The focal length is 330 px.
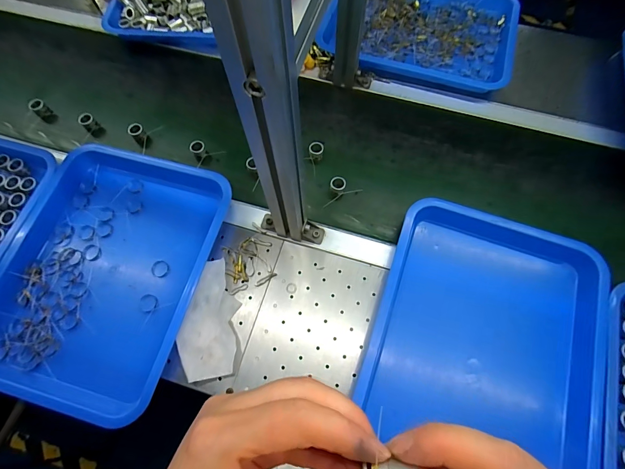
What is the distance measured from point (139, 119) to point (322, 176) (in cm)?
36.5

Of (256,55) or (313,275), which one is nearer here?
(256,55)

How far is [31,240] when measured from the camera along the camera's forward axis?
518 mm

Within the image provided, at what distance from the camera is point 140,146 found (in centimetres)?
61.2

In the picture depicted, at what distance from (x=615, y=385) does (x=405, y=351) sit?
264 mm

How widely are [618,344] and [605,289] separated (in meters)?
0.075

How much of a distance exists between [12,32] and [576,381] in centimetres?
119.7

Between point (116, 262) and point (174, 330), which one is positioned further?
point (116, 262)

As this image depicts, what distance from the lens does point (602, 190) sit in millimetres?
604

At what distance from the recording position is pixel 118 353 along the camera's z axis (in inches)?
18.68

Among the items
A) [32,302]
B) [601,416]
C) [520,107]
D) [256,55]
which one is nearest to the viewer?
[256,55]

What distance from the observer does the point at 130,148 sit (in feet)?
1.991

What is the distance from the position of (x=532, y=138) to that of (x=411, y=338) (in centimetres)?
44.4

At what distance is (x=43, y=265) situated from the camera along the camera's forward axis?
51.5 cm

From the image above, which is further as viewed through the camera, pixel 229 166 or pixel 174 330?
pixel 229 166

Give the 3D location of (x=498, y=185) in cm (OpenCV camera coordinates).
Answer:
(31.8, -8.4, 57.4)

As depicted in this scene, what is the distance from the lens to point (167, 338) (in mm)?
455

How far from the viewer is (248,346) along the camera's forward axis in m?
0.480

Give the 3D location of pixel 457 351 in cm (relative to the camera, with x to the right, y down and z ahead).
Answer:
(20.7, 16.7, 47.6)

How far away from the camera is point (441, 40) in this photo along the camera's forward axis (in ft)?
2.241

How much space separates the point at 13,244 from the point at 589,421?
836 millimetres

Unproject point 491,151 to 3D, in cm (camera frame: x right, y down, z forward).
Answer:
(32.4, -15.0, 60.6)

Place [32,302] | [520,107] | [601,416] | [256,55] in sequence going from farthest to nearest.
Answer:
[520,107], [32,302], [601,416], [256,55]
